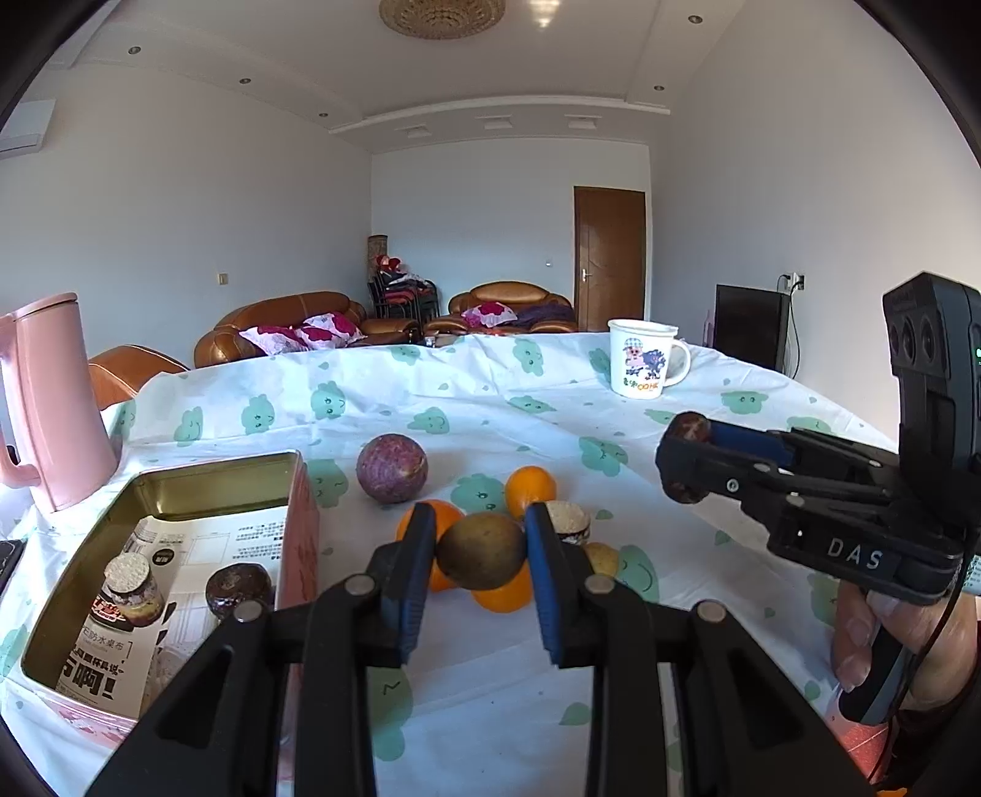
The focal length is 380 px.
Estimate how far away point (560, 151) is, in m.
3.624
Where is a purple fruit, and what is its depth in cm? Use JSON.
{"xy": [393, 466], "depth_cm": 24.3}
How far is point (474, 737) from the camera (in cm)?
10.5
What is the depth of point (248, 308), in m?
2.429
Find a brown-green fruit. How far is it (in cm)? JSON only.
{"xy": [482, 552], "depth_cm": 10.6}
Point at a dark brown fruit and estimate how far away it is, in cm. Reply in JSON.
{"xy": [240, 582], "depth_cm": 14.4}
